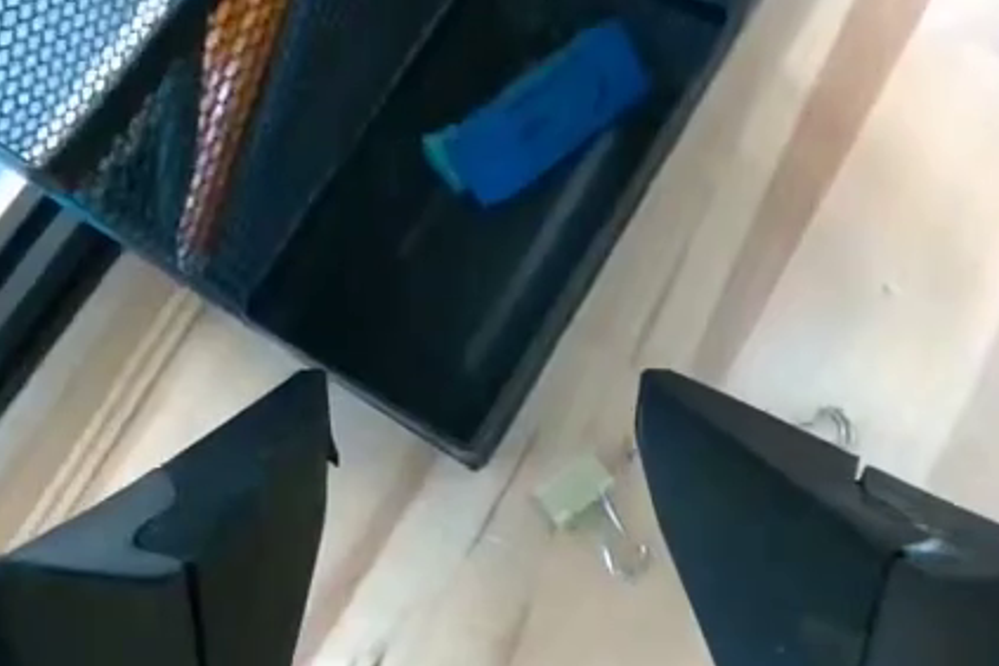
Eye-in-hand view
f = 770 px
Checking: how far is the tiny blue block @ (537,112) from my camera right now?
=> 17.9 centimetres
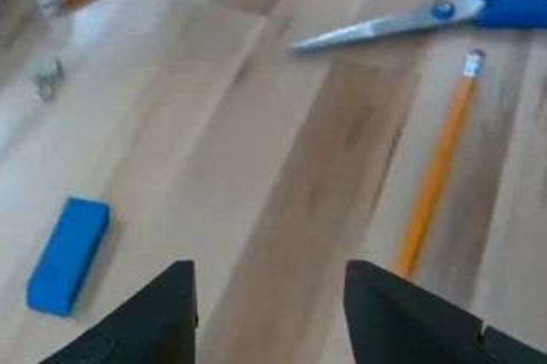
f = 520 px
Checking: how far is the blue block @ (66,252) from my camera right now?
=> 22.0 centimetres
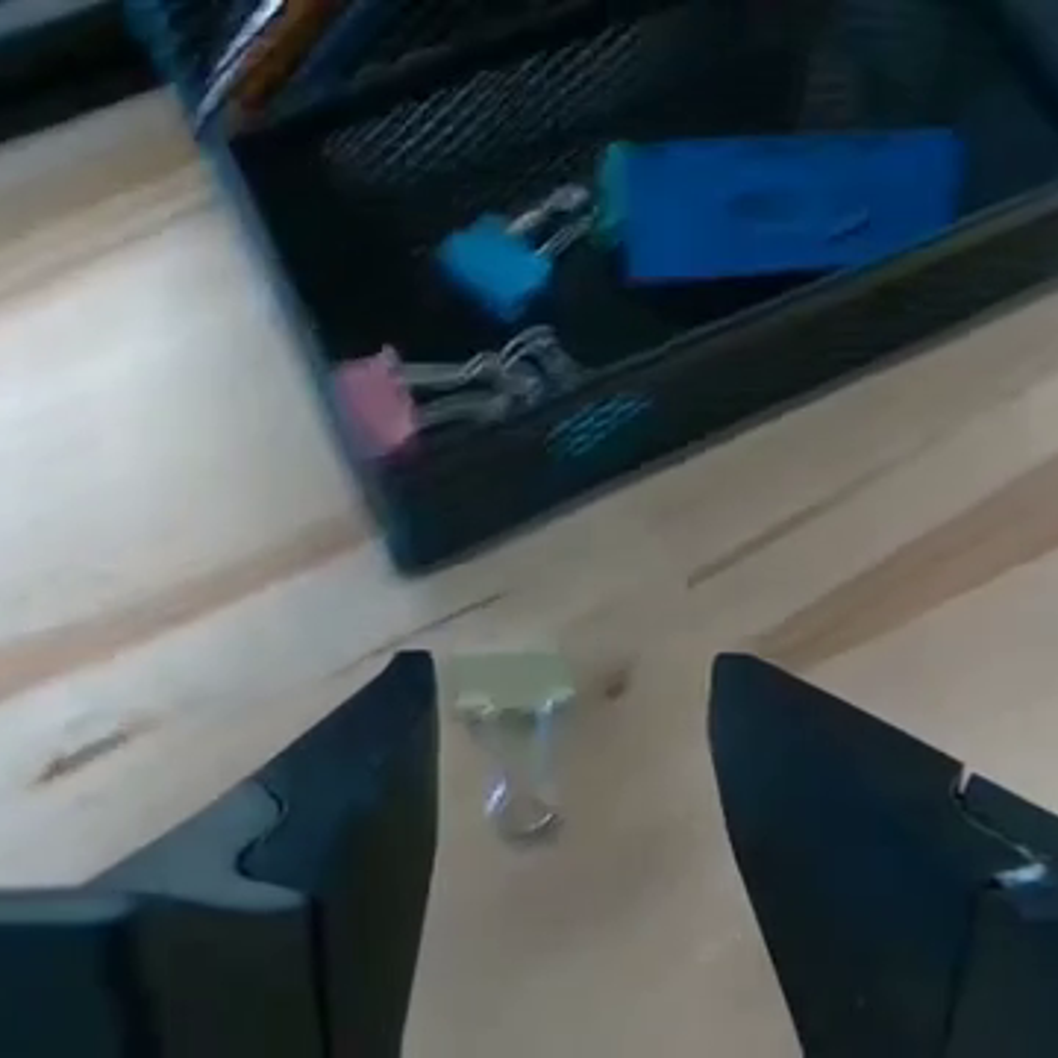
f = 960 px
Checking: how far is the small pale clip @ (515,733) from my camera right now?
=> 13.1 centimetres
